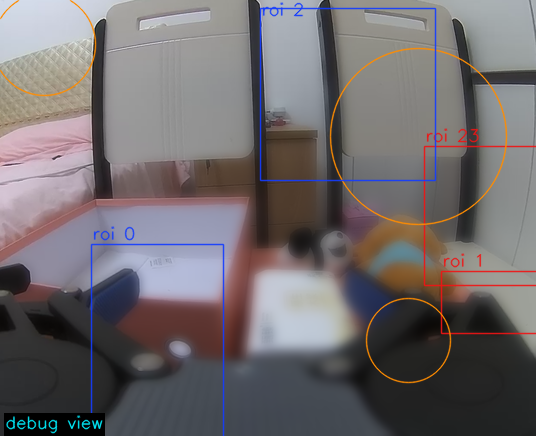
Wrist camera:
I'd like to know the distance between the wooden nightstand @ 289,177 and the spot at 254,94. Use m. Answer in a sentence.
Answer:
Between the wooden nightstand @ 289,177 and the spot at 254,94, the distance is 0.507m.
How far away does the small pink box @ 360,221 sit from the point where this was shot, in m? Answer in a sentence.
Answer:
The camera is separated from the small pink box @ 360,221 by 1.192m.
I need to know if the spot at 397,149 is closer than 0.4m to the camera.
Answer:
no
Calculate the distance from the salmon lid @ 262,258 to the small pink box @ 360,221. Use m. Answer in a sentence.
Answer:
Measured point to point, the salmon lid @ 262,258 and the small pink box @ 360,221 are 0.793m apart.
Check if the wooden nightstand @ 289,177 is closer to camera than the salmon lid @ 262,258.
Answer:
no
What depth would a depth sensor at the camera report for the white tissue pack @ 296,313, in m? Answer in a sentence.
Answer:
The white tissue pack @ 296,313 lies at roughly 0.247m from the camera.
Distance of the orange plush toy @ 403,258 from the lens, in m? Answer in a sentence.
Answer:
As far as I can tell, the orange plush toy @ 403,258 is 0.309m from the camera.
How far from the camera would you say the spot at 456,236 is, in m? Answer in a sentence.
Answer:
The spot at 456,236 is at a depth of 0.620m.
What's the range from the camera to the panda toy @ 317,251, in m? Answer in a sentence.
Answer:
In this image, the depth of the panda toy @ 317,251 is roughly 0.417m.
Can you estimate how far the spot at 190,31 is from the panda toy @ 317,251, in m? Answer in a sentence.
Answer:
The spot at 190,31 lies at a distance from the panda toy @ 317,251 of about 0.440m.
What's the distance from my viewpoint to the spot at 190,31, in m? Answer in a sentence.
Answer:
In this image, the depth of the spot at 190,31 is roughly 0.494m.
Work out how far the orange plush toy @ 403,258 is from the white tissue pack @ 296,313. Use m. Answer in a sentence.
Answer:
The orange plush toy @ 403,258 and the white tissue pack @ 296,313 are 0.137m apart.
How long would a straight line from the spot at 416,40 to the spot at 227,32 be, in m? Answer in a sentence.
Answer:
The segment joining the spot at 416,40 and the spot at 227,32 has a length of 0.369m.
